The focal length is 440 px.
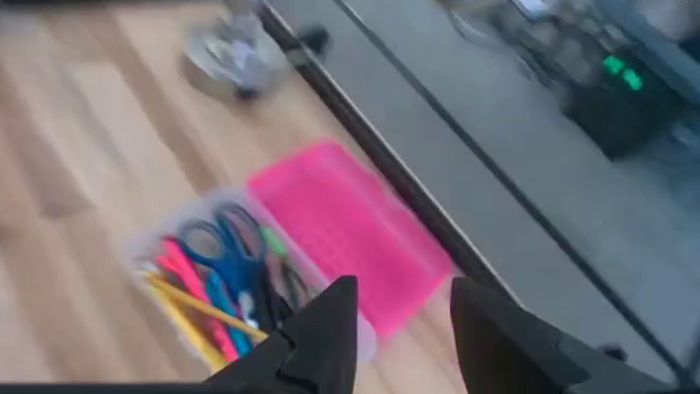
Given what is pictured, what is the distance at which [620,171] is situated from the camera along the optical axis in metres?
2.57

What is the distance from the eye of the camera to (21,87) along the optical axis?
1.554 ft

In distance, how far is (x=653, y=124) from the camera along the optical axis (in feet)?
8.01

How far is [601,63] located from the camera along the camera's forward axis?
257.8 cm

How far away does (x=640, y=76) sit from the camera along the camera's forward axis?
2.42 m

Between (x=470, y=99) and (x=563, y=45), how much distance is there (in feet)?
3.17

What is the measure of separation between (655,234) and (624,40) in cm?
118.7

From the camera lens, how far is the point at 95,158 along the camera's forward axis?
45.7cm

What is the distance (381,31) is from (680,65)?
1.73 meters

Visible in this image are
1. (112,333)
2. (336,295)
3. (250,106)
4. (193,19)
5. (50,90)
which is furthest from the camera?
(193,19)

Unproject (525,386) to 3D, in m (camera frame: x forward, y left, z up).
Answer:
(0.066, -0.027, -0.030)

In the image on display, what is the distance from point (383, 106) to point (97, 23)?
5.592 ft

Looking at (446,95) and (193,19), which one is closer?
(193,19)

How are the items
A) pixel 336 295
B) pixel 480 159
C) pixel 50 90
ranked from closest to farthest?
pixel 336 295 < pixel 50 90 < pixel 480 159

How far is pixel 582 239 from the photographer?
2.10 metres

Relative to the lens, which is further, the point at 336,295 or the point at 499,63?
the point at 499,63

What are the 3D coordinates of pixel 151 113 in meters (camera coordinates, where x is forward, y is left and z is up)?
(0.514, 0.225, 0.094)

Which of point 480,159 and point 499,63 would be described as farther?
point 499,63

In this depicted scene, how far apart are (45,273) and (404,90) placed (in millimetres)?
2120

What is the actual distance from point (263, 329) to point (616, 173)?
8.968 ft

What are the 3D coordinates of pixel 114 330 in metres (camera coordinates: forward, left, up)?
(0.368, 0.196, -0.112)

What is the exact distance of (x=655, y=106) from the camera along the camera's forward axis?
241.1 cm

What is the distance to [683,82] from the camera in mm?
2416
